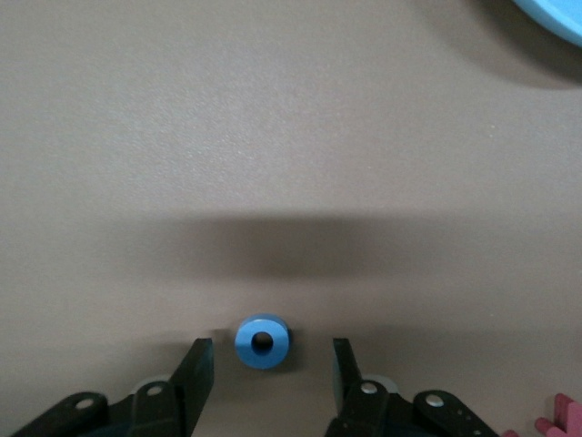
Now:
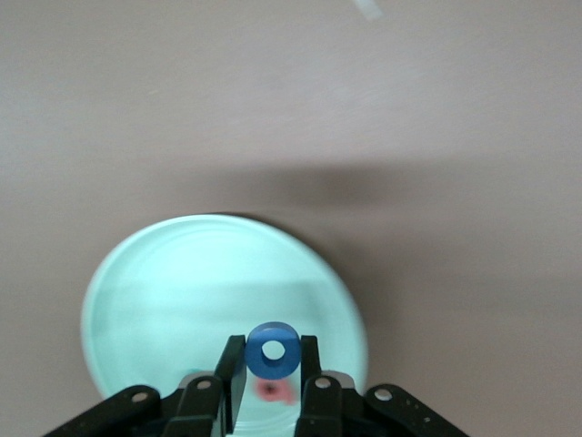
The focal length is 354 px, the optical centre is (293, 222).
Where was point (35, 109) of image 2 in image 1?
out of view
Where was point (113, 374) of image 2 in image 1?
out of view
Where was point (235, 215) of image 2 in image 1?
out of view
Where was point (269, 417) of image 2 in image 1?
out of view
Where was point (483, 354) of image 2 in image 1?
out of view
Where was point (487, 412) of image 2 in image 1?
out of view
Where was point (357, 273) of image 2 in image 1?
out of view
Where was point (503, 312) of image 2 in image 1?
out of view
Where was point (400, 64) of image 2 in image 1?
out of view
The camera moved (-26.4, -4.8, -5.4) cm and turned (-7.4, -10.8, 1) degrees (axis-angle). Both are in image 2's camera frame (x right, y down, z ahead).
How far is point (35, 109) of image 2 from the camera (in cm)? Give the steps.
Same point in image 1: out of view, so can't triangulate
Depth by eye ≈ 24.2 cm
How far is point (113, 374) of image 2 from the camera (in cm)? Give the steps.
Same point in image 1: out of view, so can't triangulate
Depth by eye ≈ 26.2 cm
